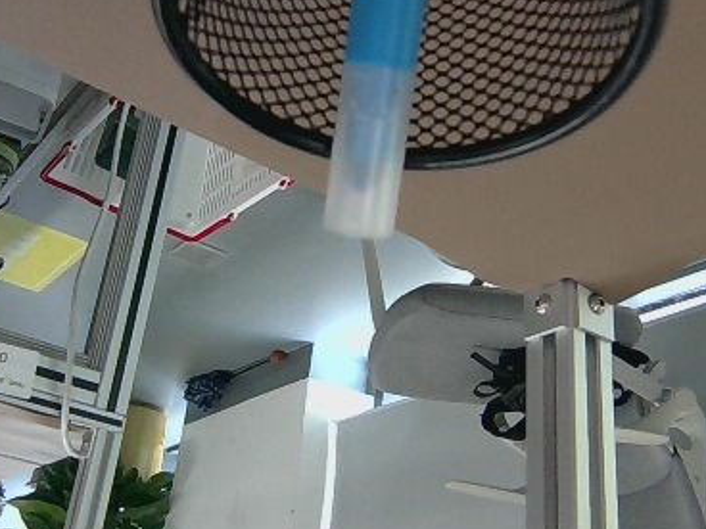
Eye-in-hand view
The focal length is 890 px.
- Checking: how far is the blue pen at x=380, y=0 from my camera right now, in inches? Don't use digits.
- Six inches
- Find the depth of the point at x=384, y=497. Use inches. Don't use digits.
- One hundred inches
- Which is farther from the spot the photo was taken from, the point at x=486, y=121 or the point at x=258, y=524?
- The point at x=258, y=524
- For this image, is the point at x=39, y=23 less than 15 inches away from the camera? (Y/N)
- Y
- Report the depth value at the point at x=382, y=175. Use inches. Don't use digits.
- Six inches
